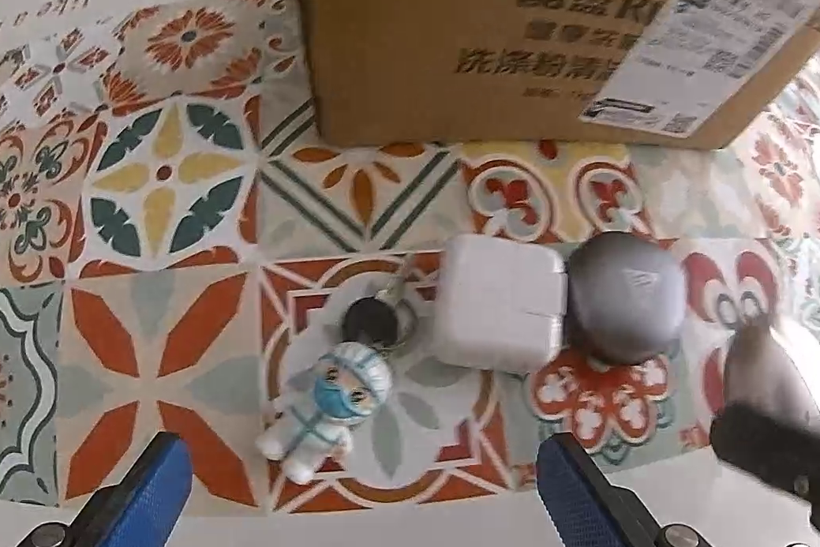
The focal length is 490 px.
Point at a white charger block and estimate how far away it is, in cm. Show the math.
Location: (502, 292)
Opposite edges: (491, 369), (508, 239)
Size in the image = sqrt((508 - 491)^2 + (369 - 239)^2) = 131 px
Physical size ≈ 4.6 cm
Depth = focal length * physical size / size in the image = 490 * 4.6 / 131 = 17.2 cm
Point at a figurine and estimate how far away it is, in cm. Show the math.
Location: (353, 381)
Opposite edges: (283, 459), (379, 353)
Size in the image = sqrt((379 - 283)^2 + (459 - 353)^2) = 143 px
Physical size ≈ 4.8 cm
Depth = focal length * physical size / size in the image = 490 * 4.8 / 143 = 16.4 cm
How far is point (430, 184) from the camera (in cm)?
20.6
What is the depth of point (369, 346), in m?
0.177
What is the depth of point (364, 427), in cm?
17.3
